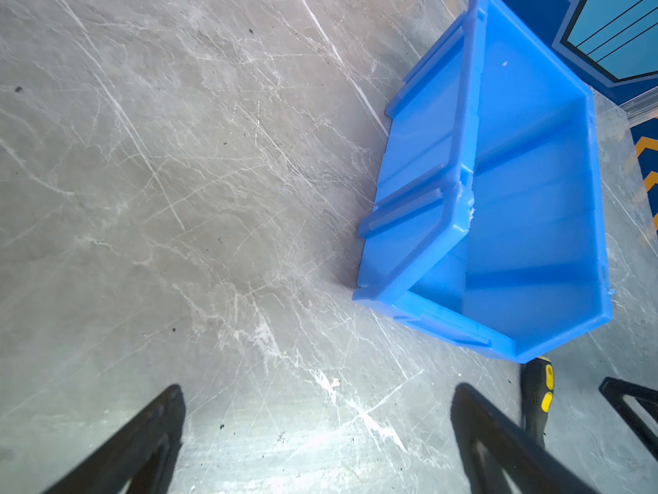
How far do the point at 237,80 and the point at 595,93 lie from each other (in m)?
0.730

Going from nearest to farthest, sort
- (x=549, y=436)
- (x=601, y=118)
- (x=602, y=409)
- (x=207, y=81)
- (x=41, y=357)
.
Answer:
(x=41, y=357), (x=207, y=81), (x=549, y=436), (x=602, y=409), (x=601, y=118)

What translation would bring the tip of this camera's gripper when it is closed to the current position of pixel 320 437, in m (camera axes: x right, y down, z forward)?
(-0.003, 0.083, 0.113)

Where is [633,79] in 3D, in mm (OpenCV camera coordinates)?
(653, -335, 606)

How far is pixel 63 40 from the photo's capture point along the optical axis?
18.2 centimetres

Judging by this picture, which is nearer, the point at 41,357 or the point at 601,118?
the point at 41,357

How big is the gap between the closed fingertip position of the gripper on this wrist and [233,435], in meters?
0.127

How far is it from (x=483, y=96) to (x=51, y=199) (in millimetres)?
366

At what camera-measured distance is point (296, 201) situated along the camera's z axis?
0.771ft

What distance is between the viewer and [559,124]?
27.1 centimetres

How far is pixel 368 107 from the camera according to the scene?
0.293m

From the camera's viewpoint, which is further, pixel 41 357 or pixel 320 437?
pixel 320 437

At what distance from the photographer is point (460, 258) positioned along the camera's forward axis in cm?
30.4

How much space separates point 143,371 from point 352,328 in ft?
0.493

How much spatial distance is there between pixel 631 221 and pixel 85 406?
796 mm

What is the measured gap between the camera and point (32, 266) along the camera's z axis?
0.155 m

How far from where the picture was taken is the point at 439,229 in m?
0.153

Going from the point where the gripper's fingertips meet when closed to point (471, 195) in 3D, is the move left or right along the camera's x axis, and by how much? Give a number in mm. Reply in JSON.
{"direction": "right", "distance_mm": 81}

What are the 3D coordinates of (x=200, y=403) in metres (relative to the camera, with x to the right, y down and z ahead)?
(-0.084, 0.095, 0.178)

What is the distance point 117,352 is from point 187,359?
0.039 metres

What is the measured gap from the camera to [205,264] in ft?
0.640

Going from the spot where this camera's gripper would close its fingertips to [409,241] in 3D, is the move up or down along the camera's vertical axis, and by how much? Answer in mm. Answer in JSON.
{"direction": "up", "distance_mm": 53}

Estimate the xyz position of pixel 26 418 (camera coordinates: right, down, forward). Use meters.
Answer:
(-0.161, 0.085, 0.143)

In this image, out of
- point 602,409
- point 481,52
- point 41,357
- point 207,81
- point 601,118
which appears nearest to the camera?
point 41,357

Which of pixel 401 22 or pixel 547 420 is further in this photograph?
pixel 401 22

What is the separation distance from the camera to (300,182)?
24.0 centimetres

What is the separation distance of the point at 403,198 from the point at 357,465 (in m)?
0.194
